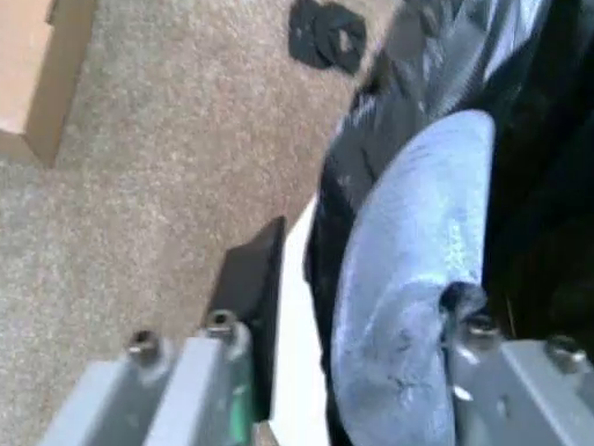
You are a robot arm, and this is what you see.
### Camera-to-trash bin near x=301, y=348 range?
328 millimetres

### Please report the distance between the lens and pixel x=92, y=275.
300 millimetres

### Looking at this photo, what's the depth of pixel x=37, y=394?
273 millimetres

